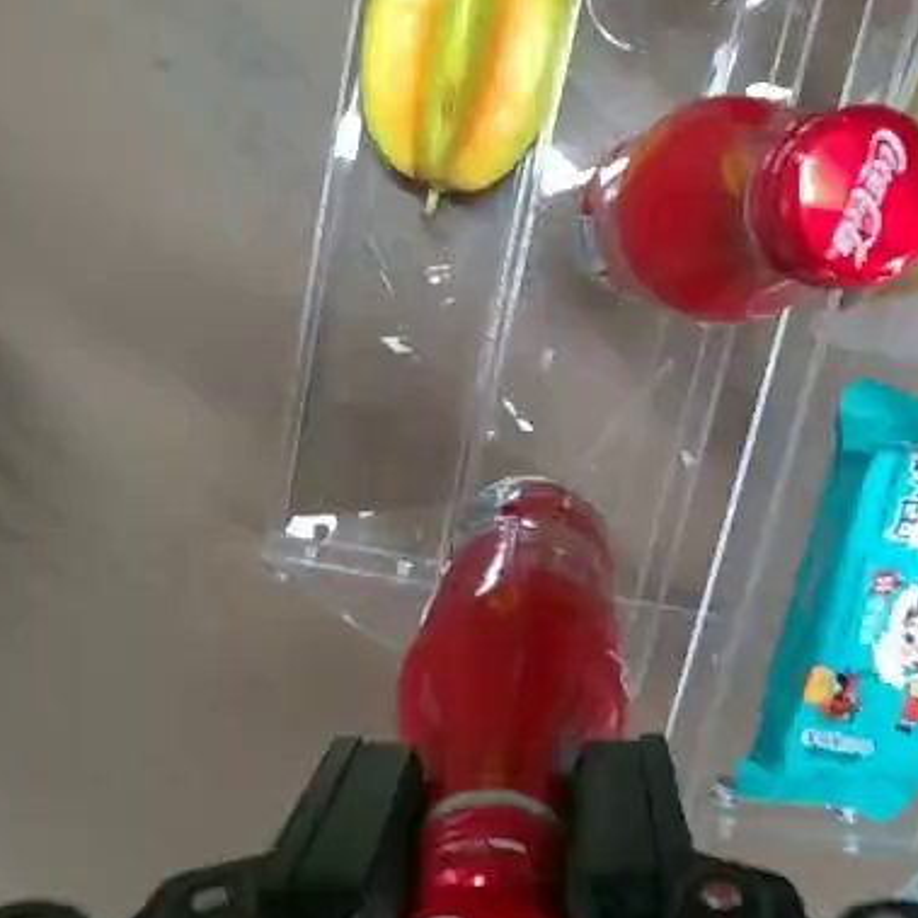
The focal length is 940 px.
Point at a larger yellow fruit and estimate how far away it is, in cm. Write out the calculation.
Pixel: (461, 32)
Edge pixels: (362, 52), (563, 52)
Size in the image = 563 - 362 = 201 px
Physical size ≈ 7.1 cm
Depth = focal length * physical size / size in the image = 940 * 7.1 / 201 = 33.2 cm
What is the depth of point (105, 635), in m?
0.42
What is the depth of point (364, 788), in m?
0.12
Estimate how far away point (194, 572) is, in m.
0.41
